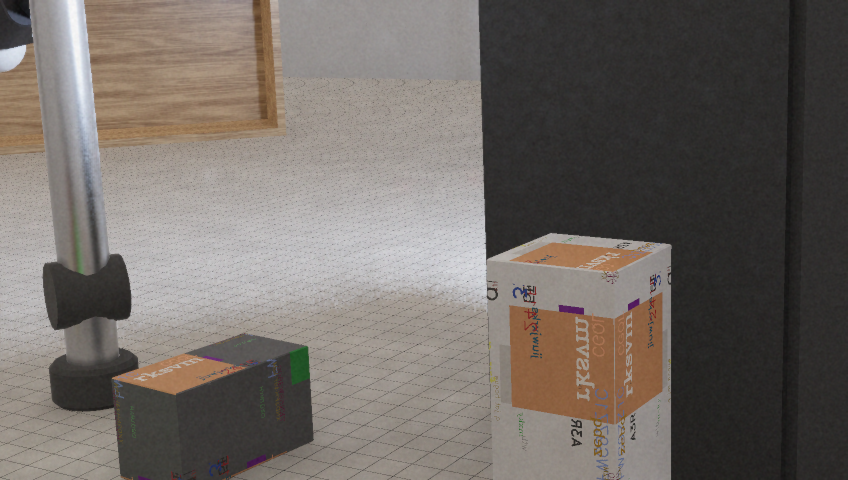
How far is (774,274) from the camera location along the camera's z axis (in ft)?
2.430

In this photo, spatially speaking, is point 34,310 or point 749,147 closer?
point 749,147

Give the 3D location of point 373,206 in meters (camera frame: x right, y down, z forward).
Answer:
(-0.073, -0.049, 1.925)

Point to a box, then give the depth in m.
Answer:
[213,410], 0.915 m

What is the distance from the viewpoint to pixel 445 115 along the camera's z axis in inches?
116.74

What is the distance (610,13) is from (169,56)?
2101 millimetres

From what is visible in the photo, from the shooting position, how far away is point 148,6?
2791 mm

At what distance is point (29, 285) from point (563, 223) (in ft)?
2.696

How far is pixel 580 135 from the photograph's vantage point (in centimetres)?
88.9

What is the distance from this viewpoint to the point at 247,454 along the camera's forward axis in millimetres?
945

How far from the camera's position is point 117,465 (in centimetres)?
96.7

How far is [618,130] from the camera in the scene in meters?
0.851

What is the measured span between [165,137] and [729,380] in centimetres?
204.2

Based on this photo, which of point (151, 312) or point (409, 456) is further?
point (151, 312)

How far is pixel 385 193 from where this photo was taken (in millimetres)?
2026

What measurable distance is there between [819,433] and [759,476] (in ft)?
0.148

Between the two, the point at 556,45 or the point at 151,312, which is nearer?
the point at 556,45

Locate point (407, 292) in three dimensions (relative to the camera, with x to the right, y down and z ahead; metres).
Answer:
(-0.018, 0.056, 1.428)
